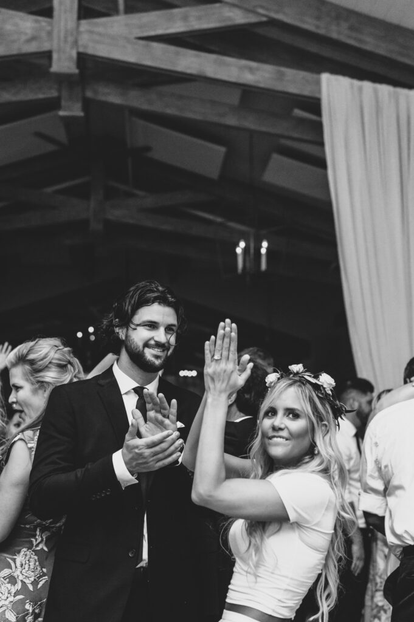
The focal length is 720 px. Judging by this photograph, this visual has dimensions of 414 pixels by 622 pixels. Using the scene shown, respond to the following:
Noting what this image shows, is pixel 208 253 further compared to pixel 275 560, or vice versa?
pixel 208 253

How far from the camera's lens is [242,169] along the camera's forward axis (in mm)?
9023

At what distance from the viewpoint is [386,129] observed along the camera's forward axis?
514 cm

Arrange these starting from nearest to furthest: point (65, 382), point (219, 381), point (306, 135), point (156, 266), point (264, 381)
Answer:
1. point (219, 381)
2. point (65, 382)
3. point (264, 381)
4. point (306, 135)
5. point (156, 266)

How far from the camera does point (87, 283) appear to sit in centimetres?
1374

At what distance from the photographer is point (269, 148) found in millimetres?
7977

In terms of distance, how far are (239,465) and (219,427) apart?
533mm

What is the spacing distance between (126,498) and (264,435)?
41cm

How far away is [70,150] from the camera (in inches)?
367

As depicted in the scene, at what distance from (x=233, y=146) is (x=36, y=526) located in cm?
684

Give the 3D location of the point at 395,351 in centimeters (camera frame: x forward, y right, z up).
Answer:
(489, 127, -27)

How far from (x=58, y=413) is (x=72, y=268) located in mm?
11867

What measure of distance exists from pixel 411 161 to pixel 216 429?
3.88m

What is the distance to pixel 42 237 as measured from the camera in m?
11.7

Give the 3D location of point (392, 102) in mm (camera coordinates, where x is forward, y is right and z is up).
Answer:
(5176, 1325, 1488)

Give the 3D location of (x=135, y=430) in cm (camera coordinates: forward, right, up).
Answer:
(179, -18, -30)

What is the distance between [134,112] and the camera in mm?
8430

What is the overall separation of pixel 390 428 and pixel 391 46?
12.2 ft

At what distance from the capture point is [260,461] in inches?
79.2

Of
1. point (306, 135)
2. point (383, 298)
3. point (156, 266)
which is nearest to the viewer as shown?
point (383, 298)

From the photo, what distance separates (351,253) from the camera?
5035 millimetres

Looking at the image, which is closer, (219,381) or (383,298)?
(219,381)

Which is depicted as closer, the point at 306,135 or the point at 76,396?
the point at 76,396
